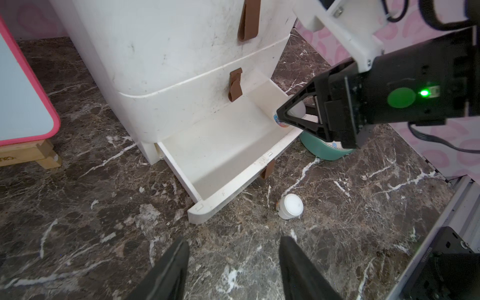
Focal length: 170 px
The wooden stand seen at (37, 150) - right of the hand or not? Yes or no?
No.

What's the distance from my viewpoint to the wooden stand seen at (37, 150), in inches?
8.0

